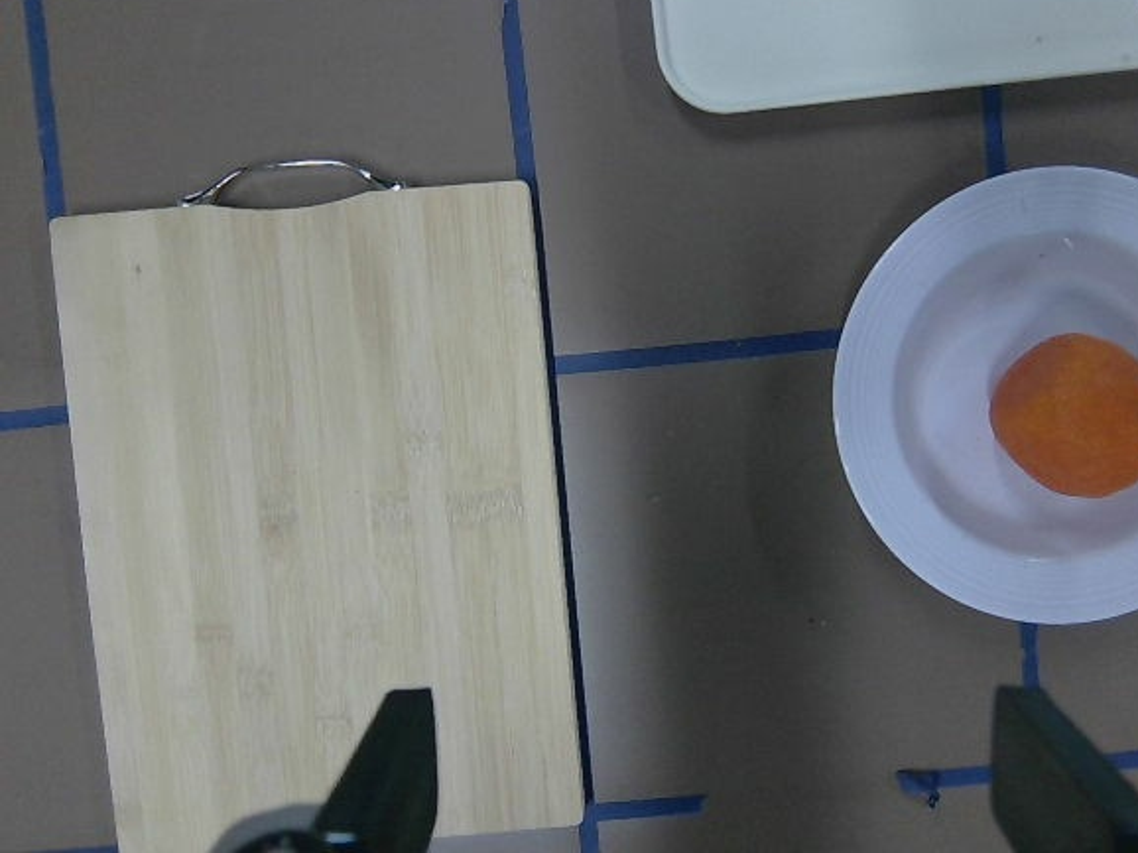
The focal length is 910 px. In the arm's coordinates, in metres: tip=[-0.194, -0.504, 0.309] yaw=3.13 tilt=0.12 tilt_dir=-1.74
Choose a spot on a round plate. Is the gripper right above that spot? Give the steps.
Round plate: pixel (1030, 257)
Spot straight below the gripper: (654, 496)
Offset right in the picture ≈ 0.188 m
Offset up in the picture ≈ 0.118 m
Picture right, in the arm's axes = (cos(yaw), sin(yaw)) = (cos(3.13), sin(3.13)) = (-1.000, 0.012)
Picture up, in the arm's axes = (-sin(yaw), cos(yaw)) = (-0.012, -1.000)
Move = offset right × picture right + offset up × picture up = 0.188 × (-1.000, 0.012) + 0.118 × (-0.012, -1.000) = (-0.189, -0.116) m
Goal = tip + move = (-0.194, -0.504) + (-0.189, -0.116) = (-0.383, -0.620) m
Distance to move = √((-0.189)² + (-0.116)²) = 0.222 m
Lined up (within 0.02 m)? 0.222 ≥ 0.02, so no
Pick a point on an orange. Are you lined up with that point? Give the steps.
Orange: pixel (1077, 410)
Spot straight below the gripper: (654, 496)
Offset right in the picture ≈ 0.187 m
Offset up in the picture ≈ 0.043 m
Picture right, in the arm's axes = (cos(yaw), sin(yaw)) = (cos(3.13), sin(3.13)) = (-1.000, 0.012)
Picture up, in the arm's axes = (-sin(yaw), cos(yaw)) = (-0.012, -1.000)
Move = offset right × picture right + offset up × picture up = 0.187 × (-1.000, 0.012) + 0.043 × (-0.012, -1.000) = (-0.188, -0.041) m
Goal = tip + move = (-0.194, -0.504) + (-0.188, -0.041) = (-0.382, -0.545) m
Distance to move = √((-0.188)² + (-0.041)²) = 0.192 m
Lined up (within 0.02 m)? 0.192 ≥ 0.02, so no
